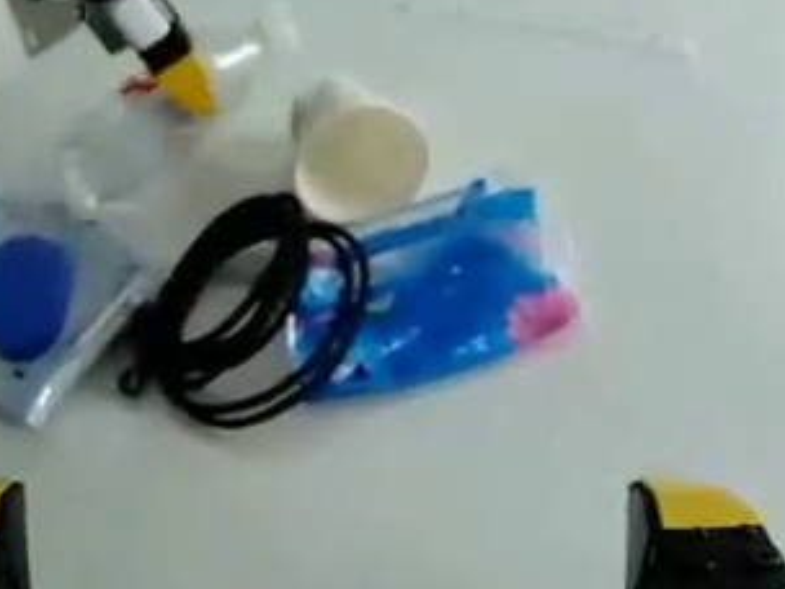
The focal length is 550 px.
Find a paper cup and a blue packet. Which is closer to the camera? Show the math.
Paper cup: at (360, 151), depth: about 28.0 cm
Blue packet: at (471, 293), depth: about 23.1 cm
Depths: 23.1 < 28.0
Closer: blue packet
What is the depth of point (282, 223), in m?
0.238
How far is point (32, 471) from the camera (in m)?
0.212
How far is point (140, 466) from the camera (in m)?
0.211
